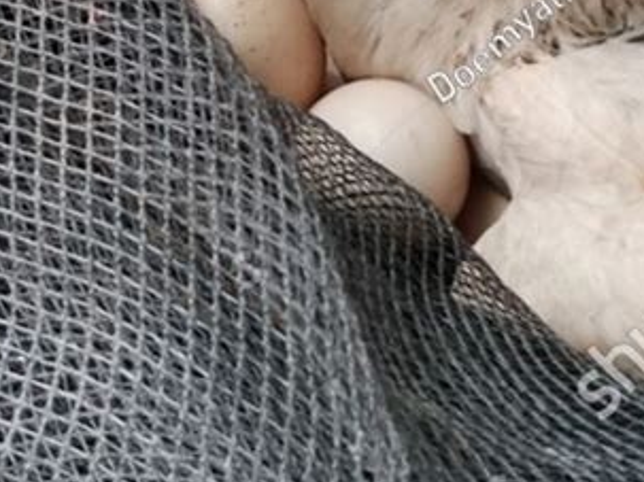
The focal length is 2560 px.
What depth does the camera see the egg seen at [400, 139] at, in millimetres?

754

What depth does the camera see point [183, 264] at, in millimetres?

598

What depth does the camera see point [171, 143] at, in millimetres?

614

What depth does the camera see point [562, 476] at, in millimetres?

613

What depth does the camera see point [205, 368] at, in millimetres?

582

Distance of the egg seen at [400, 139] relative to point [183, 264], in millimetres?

168

